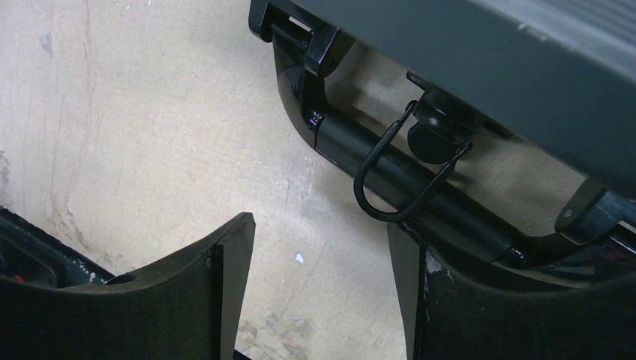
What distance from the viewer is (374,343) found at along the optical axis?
7.21 inches

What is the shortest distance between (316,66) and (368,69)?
4.8 cm

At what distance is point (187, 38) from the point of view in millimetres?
188

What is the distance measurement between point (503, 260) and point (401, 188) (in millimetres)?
46

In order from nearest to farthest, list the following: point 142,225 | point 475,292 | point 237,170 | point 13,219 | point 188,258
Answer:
point 475,292 < point 188,258 < point 237,170 < point 142,225 < point 13,219

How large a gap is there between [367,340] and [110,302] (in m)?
0.164

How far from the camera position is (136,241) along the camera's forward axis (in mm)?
256

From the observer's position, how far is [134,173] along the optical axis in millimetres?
237

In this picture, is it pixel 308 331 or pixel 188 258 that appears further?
pixel 308 331

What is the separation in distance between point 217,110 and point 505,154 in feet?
0.498

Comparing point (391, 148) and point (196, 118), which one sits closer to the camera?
point (391, 148)

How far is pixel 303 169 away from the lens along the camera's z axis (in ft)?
0.576

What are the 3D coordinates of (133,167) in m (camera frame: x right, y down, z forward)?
(-0.140, -0.013, 0.236)

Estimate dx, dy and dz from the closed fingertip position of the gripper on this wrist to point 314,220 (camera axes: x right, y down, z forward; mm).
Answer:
(-4, 4, 31)

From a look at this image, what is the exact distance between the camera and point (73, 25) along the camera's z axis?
0.227 meters

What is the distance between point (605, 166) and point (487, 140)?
91 millimetres

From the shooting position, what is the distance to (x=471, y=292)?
0.067 m

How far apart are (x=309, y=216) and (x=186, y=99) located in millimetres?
105

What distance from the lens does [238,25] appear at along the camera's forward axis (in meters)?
0.171

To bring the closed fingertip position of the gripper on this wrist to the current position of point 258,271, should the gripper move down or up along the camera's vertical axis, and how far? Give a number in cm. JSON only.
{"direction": "down", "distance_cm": 4.0}

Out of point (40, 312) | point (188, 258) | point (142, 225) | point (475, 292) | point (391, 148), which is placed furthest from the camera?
point (142, 225)

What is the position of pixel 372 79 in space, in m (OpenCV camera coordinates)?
(0.022, -0.048, 0.148)

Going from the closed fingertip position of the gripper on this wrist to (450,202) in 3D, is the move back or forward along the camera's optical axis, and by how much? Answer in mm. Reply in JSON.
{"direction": "back", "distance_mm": 25}

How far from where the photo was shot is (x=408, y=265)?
0.374 ft

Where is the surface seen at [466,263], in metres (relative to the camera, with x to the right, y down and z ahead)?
(0.038, 0.021, 0.086)

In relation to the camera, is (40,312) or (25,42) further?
(25,42)

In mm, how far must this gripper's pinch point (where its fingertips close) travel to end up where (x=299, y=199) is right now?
34
